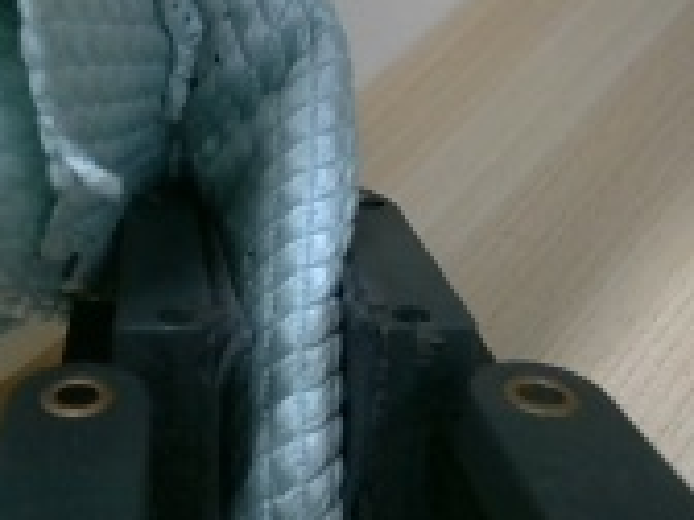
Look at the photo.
- Depth to pixel (146, 43), please. (in cm) A rough figure will do. Just the number.
= 9
- I'm trying to figure out if pixel (365, 113) or the bunched grey-green quilted cloth located at (30, 47) is closer to the camera. Which?
= bunched grey-green quilted cloth located at (30, 47)
- Does pixel (683, 352) or pixel (216, 435) sit farther from the camera?
= pixel (683, 352)
- Find the distance between pixel (175, 35) and the camera. (in cm) A rough figure will do. Just the number.
= 9
- please estimate depth for pixel (212, 154)
(in cm) A rough figure will do. Just the number.
= 9
- How far off is pixel (638, 451) from whoever took this picture? (in cm) A rough figure will do. Just the number.
= 7
